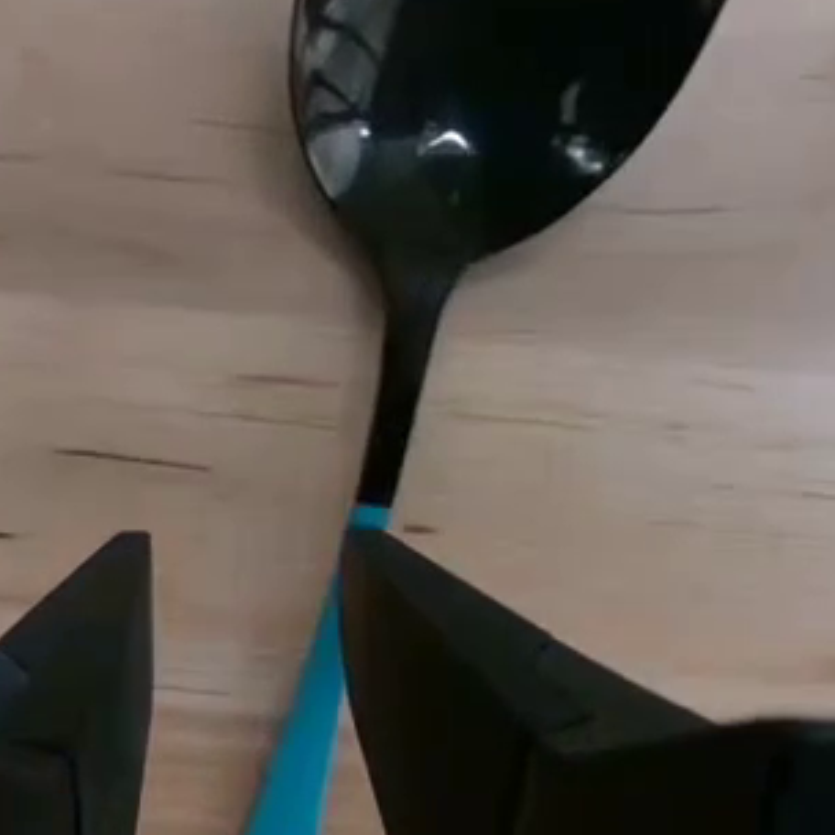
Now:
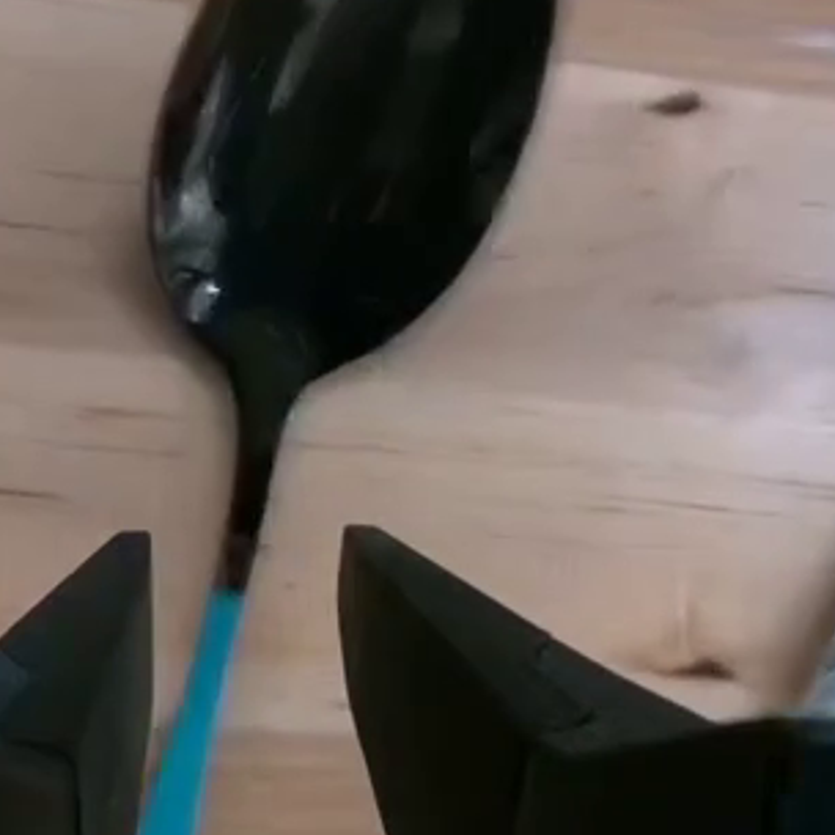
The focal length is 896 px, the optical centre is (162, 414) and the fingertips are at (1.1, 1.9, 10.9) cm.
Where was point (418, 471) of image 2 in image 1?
[600, 446]
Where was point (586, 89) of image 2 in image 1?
[821, 15]
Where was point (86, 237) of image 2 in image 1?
[254, 189]
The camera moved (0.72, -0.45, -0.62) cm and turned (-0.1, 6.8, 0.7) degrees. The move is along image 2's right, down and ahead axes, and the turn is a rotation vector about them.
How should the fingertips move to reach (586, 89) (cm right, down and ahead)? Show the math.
Match in image 1: (821, 15)
Lens distortion: small
Corrected for the turn = (821, 15) rotated by (0.1, -6.8, -0.7) degrees = (666, 36)
Disparity in x = 666 - 586 = 80 px
Pixels from centre = 666 - 162 = 504 px
Depth = (focal length · move right - pixels from centre · move ahead) / disparity = (896 · 0.72 - 504 · (-0.62)) / 80 = (645.12 - (-312.48)) / 80 = 957.6 / 80 = 12.0 cm
Right of the camera = (x - centre x) · depth / focal length = (586 - 162) · 12.0 / 896 = 5.7 cm
Down from the camera = (y - centre y) · depth / focal length = (89 - 414) · 12.0 / 896 = -4.4 cm
From the fingertips = (right, down, depth) - fingertips = (5.7, -4.4, 12.0) - (1.1, 1.9, 10.9) = (4.6, -6.3, 1.1) cm
If I closed now, would that point be between the fingertips? no
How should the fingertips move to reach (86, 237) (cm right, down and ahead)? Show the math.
Match in image 1: (254, 189)
Lens distortion: small
Corrected for the turn = (254, 189) rotated by (0.1, -6.8, -0.7) degrees = (145, 188)
Disparity in x = 145 - 86 = 59 px
Pixels from centre = 145 - 162 = -17 px
Depth = (focal length · move right - pixels from centre · move ahead) / disparity = (896 · 0.72 - (-17) · (-0.62)) / 59 = (645.12 - 10.54) / 59 = 634.58 / 59 = 10.8 cm
Right of the camera = (x - centre x) · depth / focal length = (86 - 162) · 10.8 / 896 = -0.9 cm
Down from the camera = (y - centre y) · depth / focal length = (237 - 414) · 10.8 / 896 = -2.1 cm
From the fingertips = (right, down, depth) - fingertips = (-0.9, -2.1, 10.8) - (1.1, 1.9, 10.9) = (-2.0, -4.0, -0.1) cm
If I closed now, would that point be between the fingertips? no
